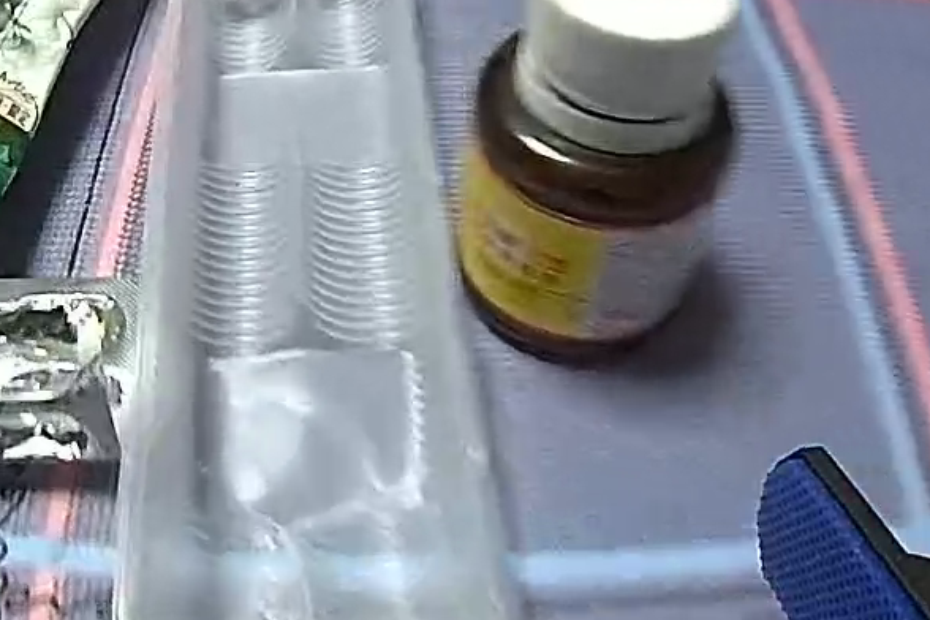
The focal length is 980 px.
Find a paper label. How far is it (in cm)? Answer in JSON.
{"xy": [560, 275], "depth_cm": 15.3}
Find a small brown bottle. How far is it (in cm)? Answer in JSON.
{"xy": [595, 168], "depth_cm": 14.1}
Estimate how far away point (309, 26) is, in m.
0.24
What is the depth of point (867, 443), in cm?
15.8
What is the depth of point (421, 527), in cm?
15.1
